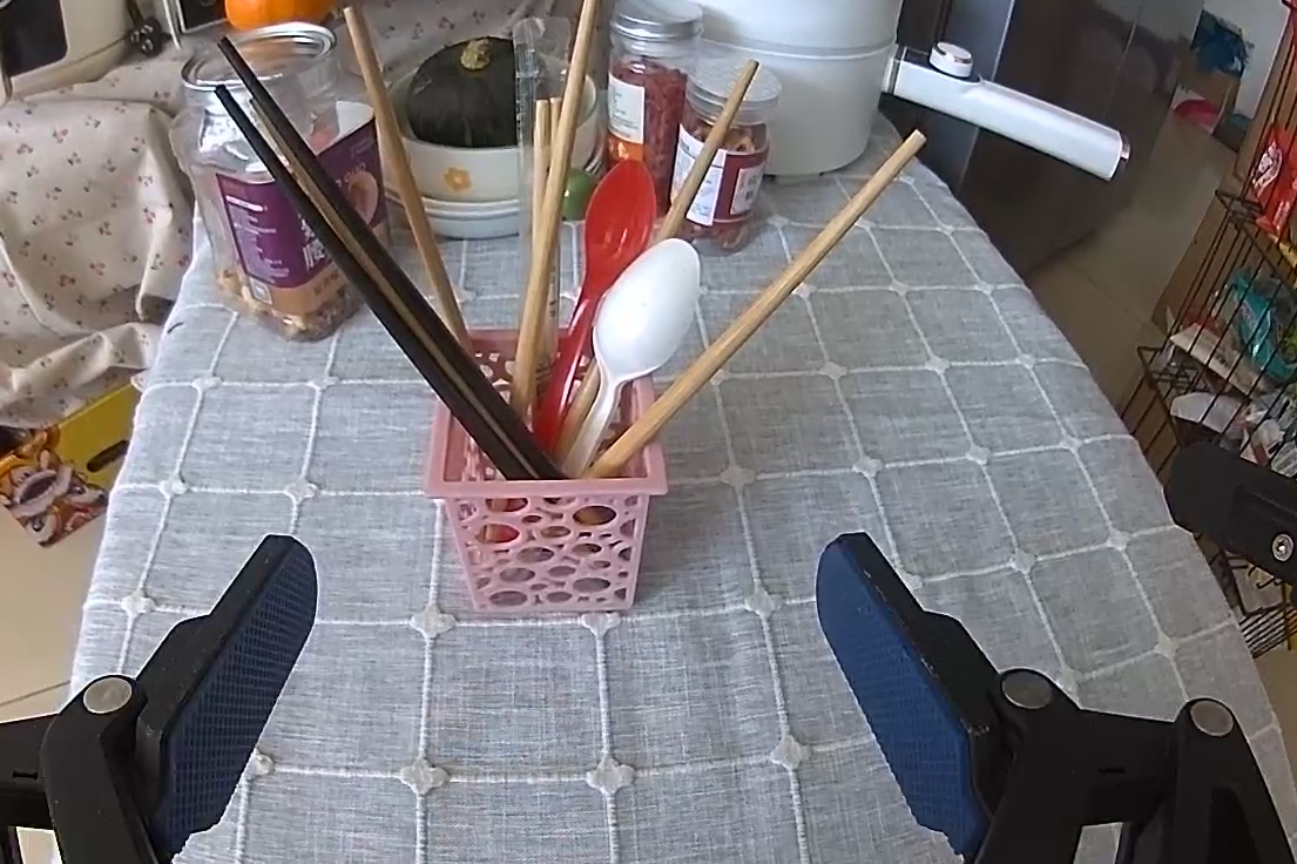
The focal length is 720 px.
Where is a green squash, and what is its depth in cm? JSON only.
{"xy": [461, 93], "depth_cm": 44.0}
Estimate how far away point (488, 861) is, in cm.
21.8
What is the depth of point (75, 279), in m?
0.565
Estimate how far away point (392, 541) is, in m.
0.323
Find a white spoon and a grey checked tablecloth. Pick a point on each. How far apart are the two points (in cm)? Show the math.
White spoon: pixel (640, 315), depth ≈ 25.0 cm
Grey checked tablecloth: pixel (710, 731), depth ≈ 25.8 cm
Gap across the image ≈ 16.9 cm
Depth gap = 25.8 - 25.0 = 0.8 cm
Total distance = √(gap across the image² + depth gap²) = √(16.9² + 0.8²) = 16.9 cm
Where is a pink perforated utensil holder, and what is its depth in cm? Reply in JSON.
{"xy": [548, 522], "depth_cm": 24.6}
